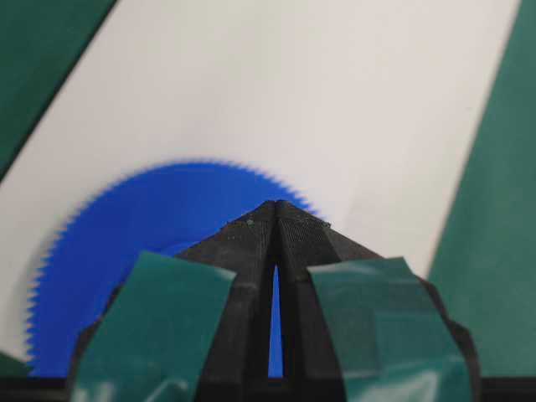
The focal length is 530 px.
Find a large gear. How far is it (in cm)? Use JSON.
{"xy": [143, 234], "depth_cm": 25.8}
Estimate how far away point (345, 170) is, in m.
0.275
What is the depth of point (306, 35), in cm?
29.2
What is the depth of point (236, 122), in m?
0.276
